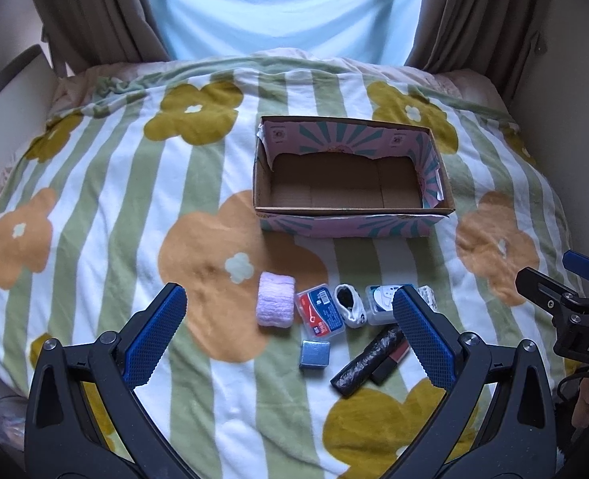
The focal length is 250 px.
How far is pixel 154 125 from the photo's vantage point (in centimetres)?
48.2

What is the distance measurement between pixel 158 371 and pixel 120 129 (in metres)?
0.601

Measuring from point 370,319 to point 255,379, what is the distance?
18.4cm

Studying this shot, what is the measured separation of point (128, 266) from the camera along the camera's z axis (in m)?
0.357

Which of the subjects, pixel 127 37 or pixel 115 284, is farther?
pixel 127 37

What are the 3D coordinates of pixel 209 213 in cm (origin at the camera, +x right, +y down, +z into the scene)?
(-15.1, -4.4, 42.1)

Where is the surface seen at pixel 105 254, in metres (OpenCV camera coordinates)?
(-0.347, 0.037, 0.355)

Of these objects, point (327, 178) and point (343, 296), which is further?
point (327, 178)

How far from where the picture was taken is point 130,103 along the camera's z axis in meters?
0.549

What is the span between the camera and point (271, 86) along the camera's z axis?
0.550 metres

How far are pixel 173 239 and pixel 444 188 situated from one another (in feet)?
1.554

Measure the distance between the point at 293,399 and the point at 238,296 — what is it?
0.176 metres

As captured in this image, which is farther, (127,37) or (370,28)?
(370,28)

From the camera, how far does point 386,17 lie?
0.642 m

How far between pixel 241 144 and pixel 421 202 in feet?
1.261

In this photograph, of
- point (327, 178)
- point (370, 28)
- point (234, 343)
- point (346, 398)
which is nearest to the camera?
point (346, 398)

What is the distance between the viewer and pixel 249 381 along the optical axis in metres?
0.297

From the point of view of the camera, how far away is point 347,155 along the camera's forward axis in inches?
18.35

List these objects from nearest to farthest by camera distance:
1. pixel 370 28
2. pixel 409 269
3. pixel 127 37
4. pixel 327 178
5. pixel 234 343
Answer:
pixel 234 343
pixel 409 269
pixel 327 178
pixel 127 37
pixel 370 28

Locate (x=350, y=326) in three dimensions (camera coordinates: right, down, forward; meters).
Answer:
(0.082, 0.128, 0.339)

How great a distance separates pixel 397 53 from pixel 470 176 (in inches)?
28.45

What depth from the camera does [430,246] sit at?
420 mm

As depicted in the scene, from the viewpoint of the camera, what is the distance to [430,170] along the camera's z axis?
39.5 centimetres
